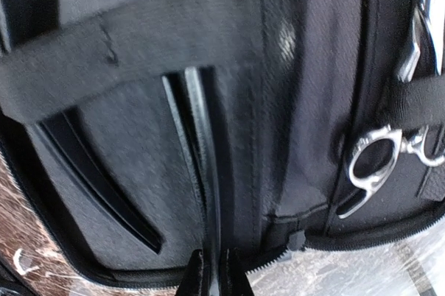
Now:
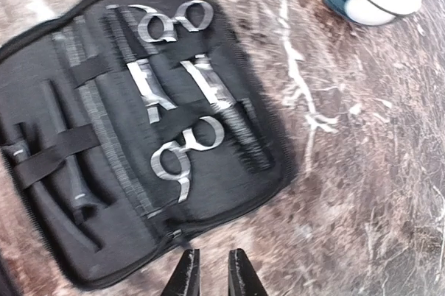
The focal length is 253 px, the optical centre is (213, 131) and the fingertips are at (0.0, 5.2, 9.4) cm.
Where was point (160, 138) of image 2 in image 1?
[383, 110]
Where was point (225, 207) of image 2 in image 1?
[366, 224]
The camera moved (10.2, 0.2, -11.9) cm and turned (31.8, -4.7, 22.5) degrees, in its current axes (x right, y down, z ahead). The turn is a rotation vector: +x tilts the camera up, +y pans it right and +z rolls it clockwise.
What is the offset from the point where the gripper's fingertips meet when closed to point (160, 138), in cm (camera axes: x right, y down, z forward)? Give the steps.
Match in image 1: (383, 110)
Lens distortion: noticeable, but triangulation still works here
Without the rotation = (383, 110) rotated by (-31.8, 4.7, -22.5) degrees = (427, 179)
Shift in x = 427 − 160 = 267 px
Pixels from centre = 427 − 213 = 214 px
Depth = (focal length × move right − pixels from centre × move ahead) ÷ shift = (253 × 10.2 − 214 × (-11.9)) ÷ 267 = (2580.6 − (-2546.6)) ÷ 267 = 5127.2 ÷ 267 = 19.2 cm
Right of the camera = (x − centre x) × depth ÷ focal length = (160 − 213) × 19.2 ÷ 253 = -4.0 cm
Down from the camera = (y − centre y) × depth ÷ focal length = (138 − 131) × 19.2 ÷ 253 = 0.5 cm
Offset = (right, down, depth) − fingertips = (-4.0, 0.5, 19.2) − (0.0, 5.2, 9.4) = (-4.0, -4.7, 9.8) cm
Is that point where the fingertips would close? no
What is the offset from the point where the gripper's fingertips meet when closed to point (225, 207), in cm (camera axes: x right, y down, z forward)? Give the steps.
Match in image 1: (366, 224)
Lens distortion: too large to triangulate
Depth ≈ 18.8 cm
Right of the camera ≈ 0.9 cm
Down from the camera ≈ 5.8 cm
Offset = (right, down, depth) − fingertips = (0.9, 5.8, 18.8) − (0.0, 5.2, 9.4) = (0.9, 0.6, 9.4) cm
Is that point where the fingertips would close? no
